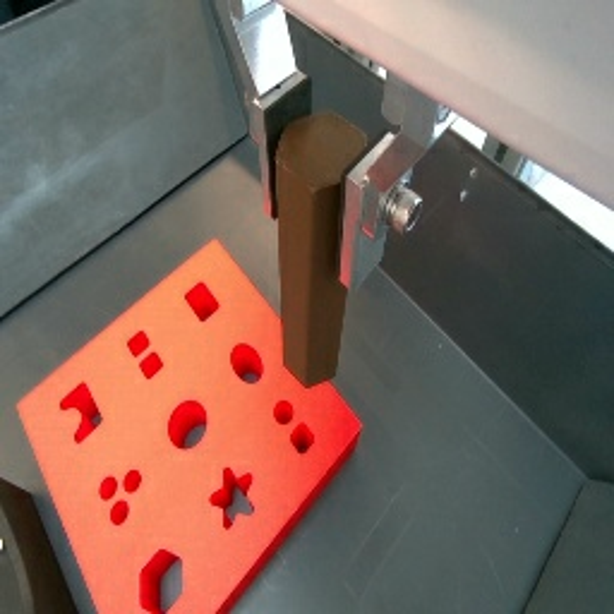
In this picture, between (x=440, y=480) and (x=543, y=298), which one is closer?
(x=543, y=298)

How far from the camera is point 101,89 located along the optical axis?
1.483ft

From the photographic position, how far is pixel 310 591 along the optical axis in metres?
0.33

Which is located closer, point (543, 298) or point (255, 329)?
point (543, 298)

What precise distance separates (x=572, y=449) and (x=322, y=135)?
0.38 m

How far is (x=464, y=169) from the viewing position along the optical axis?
31.7 centimetres

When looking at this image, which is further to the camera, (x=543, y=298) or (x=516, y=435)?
(x=516, y=435)

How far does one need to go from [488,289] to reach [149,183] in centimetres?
42.7

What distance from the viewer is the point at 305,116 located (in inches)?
5.56

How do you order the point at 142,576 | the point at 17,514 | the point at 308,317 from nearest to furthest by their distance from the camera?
the point at 308,317 < the point at 142,576 < the point at 17,514

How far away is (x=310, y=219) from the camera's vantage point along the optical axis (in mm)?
128

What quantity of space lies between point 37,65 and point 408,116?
1.563 feet

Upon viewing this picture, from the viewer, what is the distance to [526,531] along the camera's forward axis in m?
0.34

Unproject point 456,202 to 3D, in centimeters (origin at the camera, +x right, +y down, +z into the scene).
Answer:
(14.3, -7.1, 33.9)

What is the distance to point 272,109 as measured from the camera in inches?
5.13

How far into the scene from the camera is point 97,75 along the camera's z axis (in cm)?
44.5

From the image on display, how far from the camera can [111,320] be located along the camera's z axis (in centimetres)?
43.9

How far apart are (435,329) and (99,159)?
44.3 centimetres

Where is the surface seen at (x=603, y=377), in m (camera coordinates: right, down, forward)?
(0.252, 0.044, 0.308)

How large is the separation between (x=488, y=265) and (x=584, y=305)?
0.255 ft

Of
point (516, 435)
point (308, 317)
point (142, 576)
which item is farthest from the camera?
point (516, 435)

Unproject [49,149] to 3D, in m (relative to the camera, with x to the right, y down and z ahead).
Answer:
(-0.301, -0.141, 0.444)

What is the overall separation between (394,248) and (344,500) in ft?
0.70
